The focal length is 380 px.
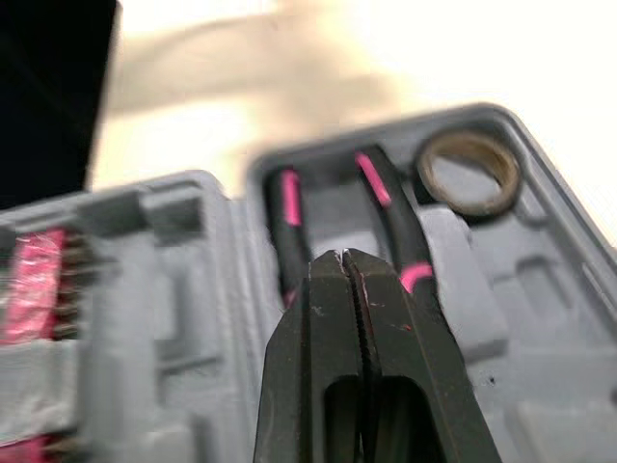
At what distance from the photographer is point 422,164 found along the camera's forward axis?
151mm

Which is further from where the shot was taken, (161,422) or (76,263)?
(76,263)

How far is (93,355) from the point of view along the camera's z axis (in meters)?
0.134

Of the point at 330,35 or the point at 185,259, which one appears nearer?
the point at 185,259

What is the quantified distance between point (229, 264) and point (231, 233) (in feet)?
0.044

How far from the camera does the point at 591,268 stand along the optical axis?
129 millimetres

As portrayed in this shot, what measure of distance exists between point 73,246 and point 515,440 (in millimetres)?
172

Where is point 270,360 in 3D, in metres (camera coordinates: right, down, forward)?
(-0.006, 0.021, 0.061)

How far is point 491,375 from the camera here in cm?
11.2

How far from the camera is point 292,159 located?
0.515 ft

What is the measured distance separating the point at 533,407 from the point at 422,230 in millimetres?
63

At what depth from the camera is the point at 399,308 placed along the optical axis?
6.8 cm

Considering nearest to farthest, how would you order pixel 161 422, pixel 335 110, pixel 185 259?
pixel 161 422 < pixel 185 259 < pixel 335 110

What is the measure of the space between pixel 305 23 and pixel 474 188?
0.151m

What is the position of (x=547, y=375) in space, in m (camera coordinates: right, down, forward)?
(0.071, 0.043, 0.112)

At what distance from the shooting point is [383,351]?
60 millimetres

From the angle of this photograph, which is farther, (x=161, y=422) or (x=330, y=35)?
(x=330, y=35)

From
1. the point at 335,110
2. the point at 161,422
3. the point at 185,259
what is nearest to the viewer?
the point at 161,422

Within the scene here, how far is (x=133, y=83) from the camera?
217 mm

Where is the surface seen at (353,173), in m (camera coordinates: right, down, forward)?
(0.018, -0.025, 0.160)

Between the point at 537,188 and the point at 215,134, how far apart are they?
14.6cm

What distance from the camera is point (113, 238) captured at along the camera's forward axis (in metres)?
0.162

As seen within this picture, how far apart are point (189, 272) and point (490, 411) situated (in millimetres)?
109
